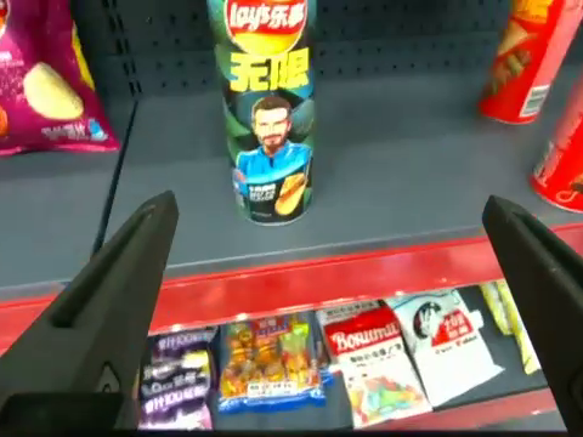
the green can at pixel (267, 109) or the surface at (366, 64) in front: the green can at pixel (267, 109)
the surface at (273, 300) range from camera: 292mm
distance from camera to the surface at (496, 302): 736mm
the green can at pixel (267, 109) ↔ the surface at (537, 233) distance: 184mm
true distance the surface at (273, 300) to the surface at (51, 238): 177mm
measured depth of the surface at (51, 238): 307mm
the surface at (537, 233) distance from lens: 103mm
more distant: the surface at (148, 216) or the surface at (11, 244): the surface at (11, 244)
